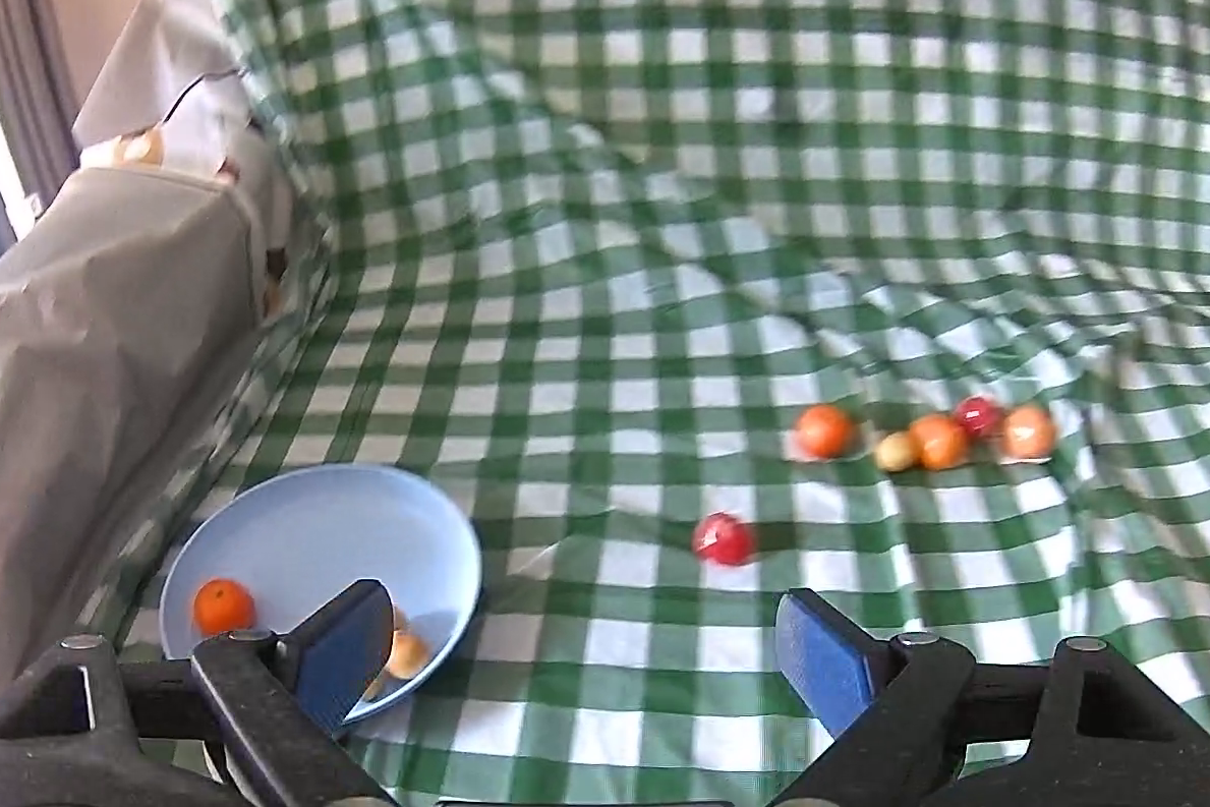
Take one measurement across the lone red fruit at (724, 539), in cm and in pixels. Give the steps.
Real span ≈ 3.7 cm
Edges: (696, 529), (755, 552)
Span in pixels = √((755 − 696)² + (552 − 529)²) = 63 px
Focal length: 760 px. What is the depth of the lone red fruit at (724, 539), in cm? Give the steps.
Depth = focal length × real span / span in pixels = 760 × 3.7 / 63 = 44.6 cm
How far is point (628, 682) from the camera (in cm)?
37.7
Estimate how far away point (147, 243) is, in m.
0.508
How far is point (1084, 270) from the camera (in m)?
0.625
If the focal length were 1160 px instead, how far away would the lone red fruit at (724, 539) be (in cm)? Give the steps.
Depth = focal length × real span / span in pixels = 1160 × 3.7 / 63 = 68.1 cm
